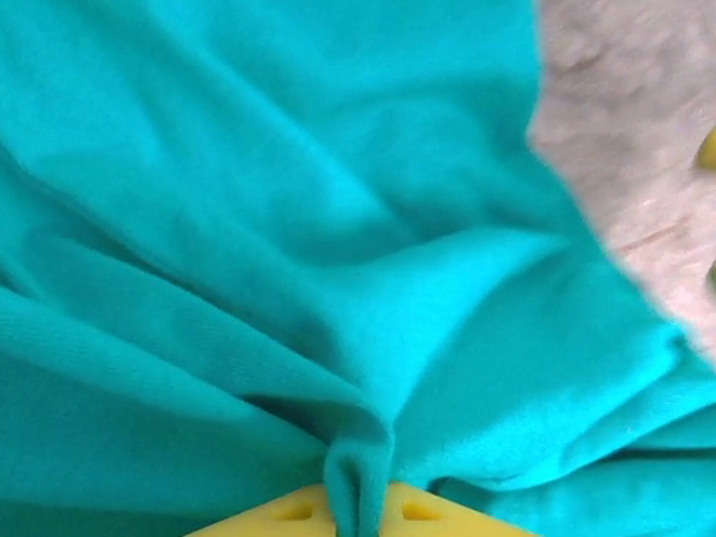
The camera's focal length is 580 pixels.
Could you check which is nearer to the camera, the spot at pixel (372, 463) or the spot at pixel (360, 210)?
spot at pixel (372, 463)

How far is the spot at pixel (198, 450) from me, looking through this camera? (Unit: cm) Just the number.
9.6

Camera distance of the spot at pixel (336, 169)? (Unit: cm) Just the number.
13.2

